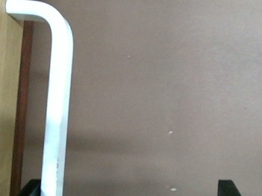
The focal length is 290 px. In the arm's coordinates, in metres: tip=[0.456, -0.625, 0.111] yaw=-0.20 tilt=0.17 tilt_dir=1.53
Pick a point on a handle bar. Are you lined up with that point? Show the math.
Handle bar: pixel (56, 128)
Going straight down, the gripper lands at: (144, 159)
Gap right in the image ≈ -0.033 m
Gap up in the image ≈ 0.040 m
Image right, in the arm's axes = (cos(yaw), sin(yaw)) = (cos(-0.20), sin(-0.20)) = (0.980, -0.199)
Image up, in the arm's axes = (-sin(yaw), cos(yaw)) = (0.199, 0.980)
Move = gap right · image right + gap up · image up = -0.033 · (0.980, -0.199) + 0.040 · (0.199, 0.980) = (-0.024, 0.046) m
Target = tip + move = (0.456, -0.625) + (-0.024, 0.046) = (0.432, -0.579) m
Length of the move = √((-0.024)² + 0.046²) = 0.052 m
Lined up (within 0.02 m)? 0.052 ≥ 0.02, so no
